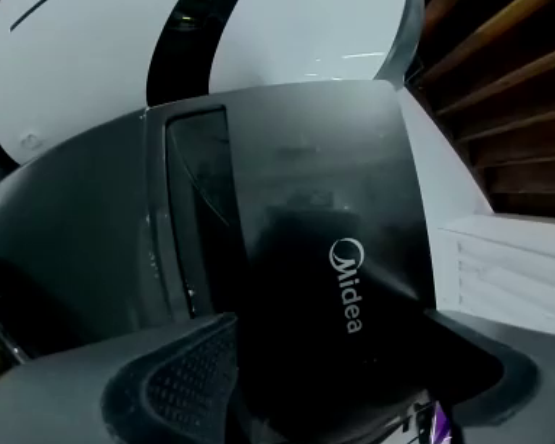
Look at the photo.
What is the depth value of point (394, 282), in cm? A rough figure will do. Tell me briefly.
Answer:
The distance from the camera to point (394, 282) is 9cm.
What is the depth value of the detergent drawer at (319, 254), in cm? A rough figure will do. Tell me briefly.
Answer:
The distance from the camera to the detergent drawer at (319, 254) is 10cm.
What is the depth value of point (489, 142), in cm? A rough figure will do. Tell me briefly.
Answer:
The distance from the camera to point (489, 142) is 103cm.
What is the depth value of point (394, 126), in cm? A rough figure will do. Tell me briefly.
Answer:
The distance from the camera to point (394, 126) is 10cm.
What is the depth value of point (294, 93), in cm? A rough figure will do. Tell me briefly.
Answer:
The distance from the camera to point (294, 93) is 10cm.
What is the depth value of point (297, 92), in cm? A rough figure will do. Tell me briefly.
Answer:
The distance from the camera to point (297, 92) is 10cm.
Depth estimate for point (290, 199), please. Report lengths in cm. A rough figure will do. Tell me briefly.
Answer:
The estimated depth of point (290, 199) from the camera is 10cm.
How far is point (316, 131) from where the picture was taken, in cm? A rough figure will do. Tell me briefly.
Answer:
In camera coordinates, point (316, 131) has a depth of 10cm.
